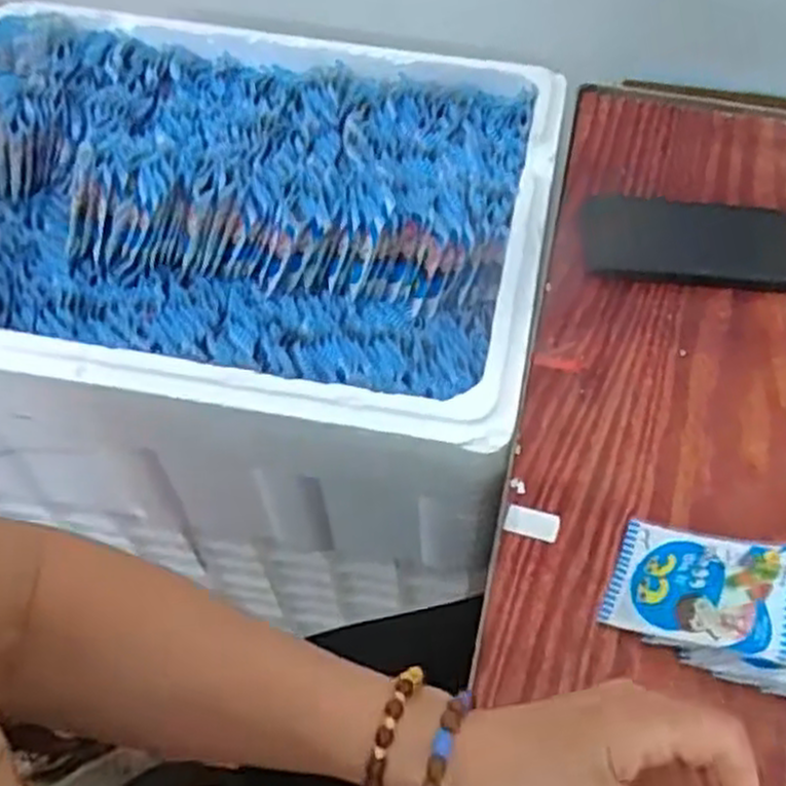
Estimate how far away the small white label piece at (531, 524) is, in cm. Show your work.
Opposite edges: (504, 517), (559, 531)
Actual span ≈ 3.5 cm
Span in the image = sqrt((559 - 504)^2 + (531 - 517)^2) = 57 px
Focal length ≈ 790 px
Distance from the camera = focal length * actual span / span in the image = 790 * 3.5 / 57 = 48.5 cm
